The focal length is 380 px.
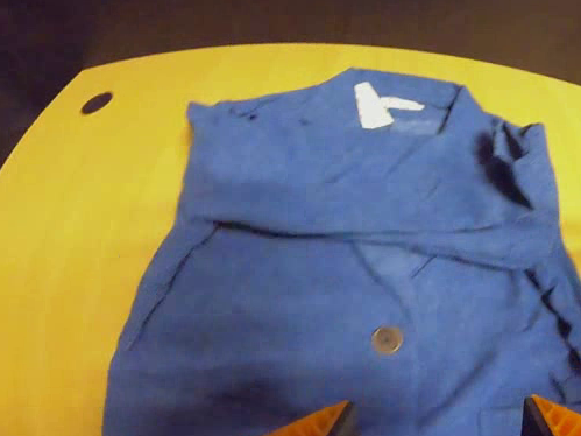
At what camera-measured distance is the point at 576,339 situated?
23.2cm

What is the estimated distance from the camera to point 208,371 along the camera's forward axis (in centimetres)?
26.1

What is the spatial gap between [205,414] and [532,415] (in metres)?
0.22

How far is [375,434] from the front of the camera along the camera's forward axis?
213 mm

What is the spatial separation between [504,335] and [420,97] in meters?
0.37

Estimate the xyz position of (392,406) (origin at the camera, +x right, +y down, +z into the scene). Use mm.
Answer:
(65, 152, 228)

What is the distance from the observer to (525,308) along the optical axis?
271mm

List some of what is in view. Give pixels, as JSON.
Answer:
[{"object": "desk", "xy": [28, 315]}]

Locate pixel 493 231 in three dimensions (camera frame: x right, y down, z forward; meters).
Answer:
(0.188, 0.011, 0.312)

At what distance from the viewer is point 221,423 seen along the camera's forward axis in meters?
0.23

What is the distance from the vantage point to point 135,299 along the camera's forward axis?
300 mm

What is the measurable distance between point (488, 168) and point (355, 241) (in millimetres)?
184

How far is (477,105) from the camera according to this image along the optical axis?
445 mm

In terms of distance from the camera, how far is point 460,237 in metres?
0.31

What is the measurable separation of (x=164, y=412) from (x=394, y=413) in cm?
17.6
